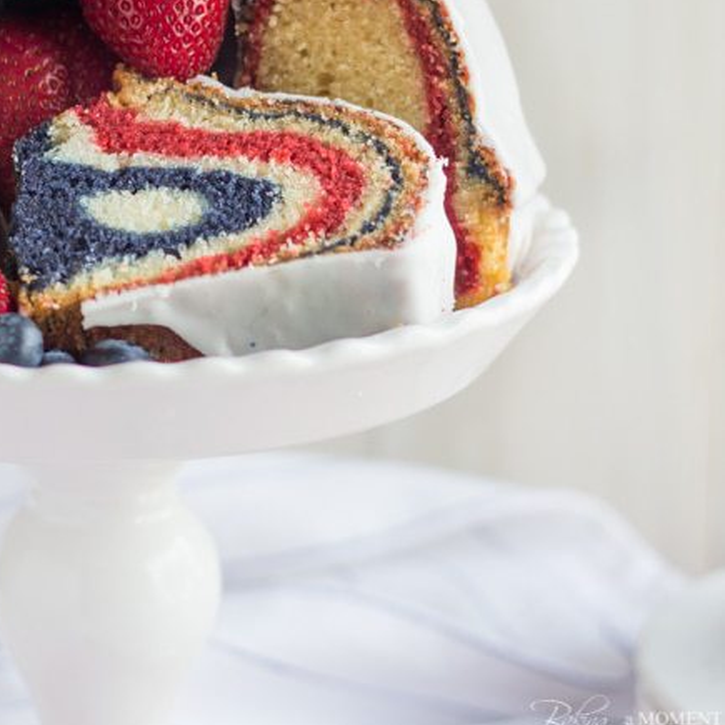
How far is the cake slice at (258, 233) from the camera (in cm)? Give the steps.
Edge pixels: (12, 208), (454, 238)
True size ≈ 11.0 cm
Size in pixels = √((454 − 12)² + (238 − 208)²) = 443 px
Focal length ≈ 3510 px
Distance from the camera = focal length × true size / size in pixels = 3510 × 11.0 / 443 = 87.2 cm
